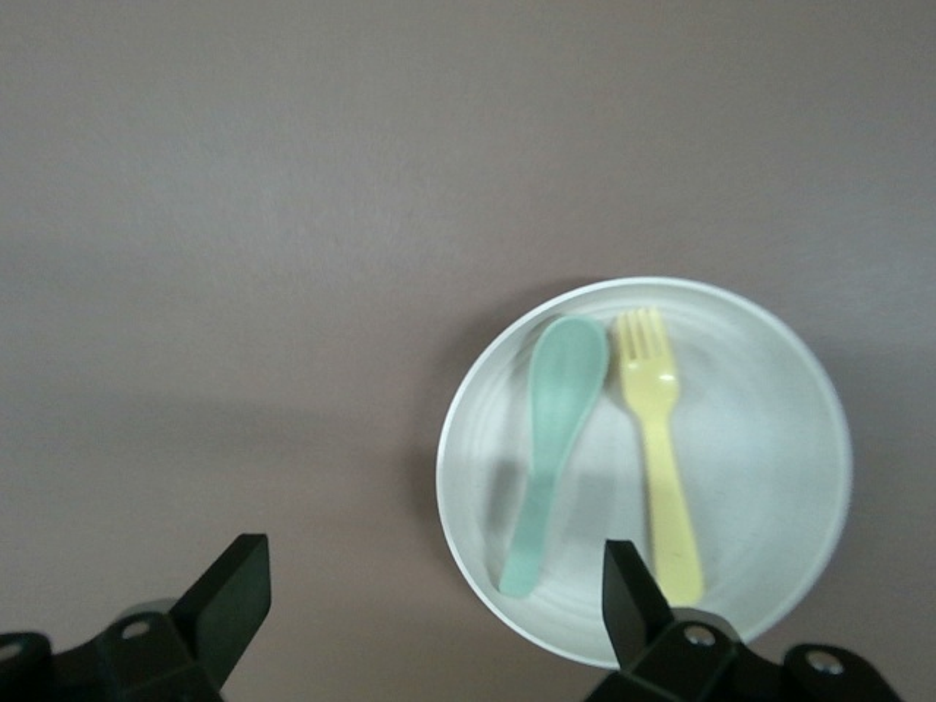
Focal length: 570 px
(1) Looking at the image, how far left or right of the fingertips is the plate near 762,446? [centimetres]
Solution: right: 16.2cm
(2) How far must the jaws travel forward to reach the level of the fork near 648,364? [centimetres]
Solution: 12.3cm
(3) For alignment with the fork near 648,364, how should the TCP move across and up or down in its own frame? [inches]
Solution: right: 3.8in; up: 1.9in
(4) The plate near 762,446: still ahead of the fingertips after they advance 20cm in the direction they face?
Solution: nope
